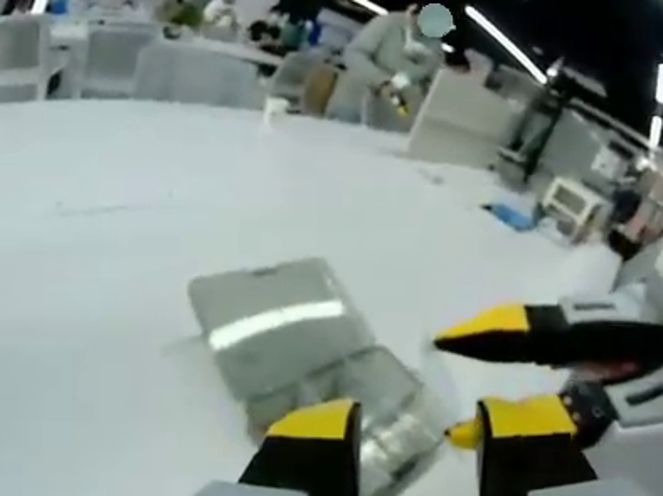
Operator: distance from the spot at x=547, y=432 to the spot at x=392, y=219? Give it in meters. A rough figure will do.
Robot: It's about 0.71 meters.
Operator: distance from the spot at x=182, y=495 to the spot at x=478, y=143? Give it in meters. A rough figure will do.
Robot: It's about 1.68 meters.
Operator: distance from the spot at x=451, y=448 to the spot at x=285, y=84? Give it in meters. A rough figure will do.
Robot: It's about 3.02 meters.
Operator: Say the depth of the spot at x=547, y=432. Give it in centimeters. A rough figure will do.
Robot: Roughly 7 centimeters.
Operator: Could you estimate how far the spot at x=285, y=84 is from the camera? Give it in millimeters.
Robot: 2829 millimeters or so.
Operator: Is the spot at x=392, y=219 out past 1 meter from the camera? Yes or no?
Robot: No.
